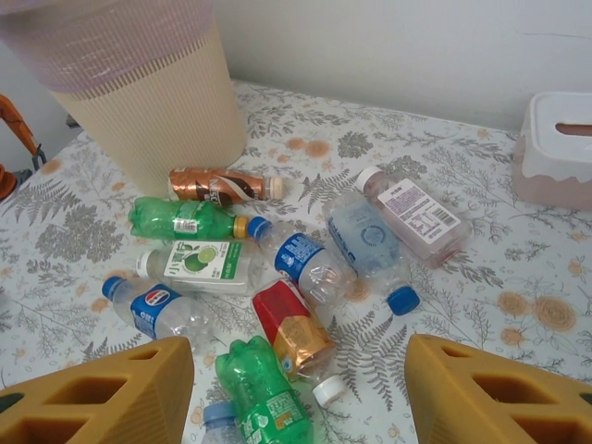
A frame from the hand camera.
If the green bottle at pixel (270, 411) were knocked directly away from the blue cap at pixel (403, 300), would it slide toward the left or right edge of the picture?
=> left
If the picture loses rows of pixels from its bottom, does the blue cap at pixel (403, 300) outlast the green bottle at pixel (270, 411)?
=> yes
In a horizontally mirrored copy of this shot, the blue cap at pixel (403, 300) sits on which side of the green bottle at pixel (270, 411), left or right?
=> left
